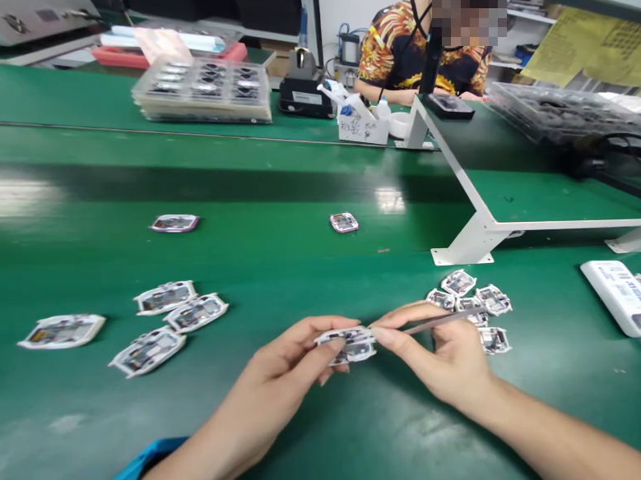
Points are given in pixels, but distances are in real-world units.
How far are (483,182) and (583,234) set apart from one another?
316 mm

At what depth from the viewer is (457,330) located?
19.8 centimetres

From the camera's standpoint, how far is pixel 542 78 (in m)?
0.389

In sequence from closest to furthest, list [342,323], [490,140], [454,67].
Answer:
[342,323] < [490,140] < [454,67]

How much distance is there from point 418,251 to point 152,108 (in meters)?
0.647

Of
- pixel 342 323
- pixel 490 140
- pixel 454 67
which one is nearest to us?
pixel 342 323

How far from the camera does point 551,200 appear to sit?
0.258 meters

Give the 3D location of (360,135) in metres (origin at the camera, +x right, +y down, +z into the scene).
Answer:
(0.088, -0.321, 0.594)

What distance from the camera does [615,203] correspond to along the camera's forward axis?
0.244 meters

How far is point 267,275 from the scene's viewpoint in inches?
15.25

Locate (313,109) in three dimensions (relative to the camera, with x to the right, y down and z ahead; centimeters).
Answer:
(-1.7, -43.3, 67.3)

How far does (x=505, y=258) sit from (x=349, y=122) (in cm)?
50.1

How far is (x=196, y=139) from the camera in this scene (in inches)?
24.99

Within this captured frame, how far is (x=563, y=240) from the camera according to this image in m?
0.374

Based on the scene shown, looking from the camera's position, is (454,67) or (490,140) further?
(454,67)

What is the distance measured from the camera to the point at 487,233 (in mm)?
268

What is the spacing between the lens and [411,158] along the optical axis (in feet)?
1.924

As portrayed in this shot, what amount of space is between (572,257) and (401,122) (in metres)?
0.545

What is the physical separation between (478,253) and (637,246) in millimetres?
357

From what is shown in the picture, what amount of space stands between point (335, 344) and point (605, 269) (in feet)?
1.395

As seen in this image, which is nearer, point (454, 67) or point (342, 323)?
point (342, 323)

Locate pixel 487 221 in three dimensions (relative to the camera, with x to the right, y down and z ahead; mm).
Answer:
(184, -27, 254)
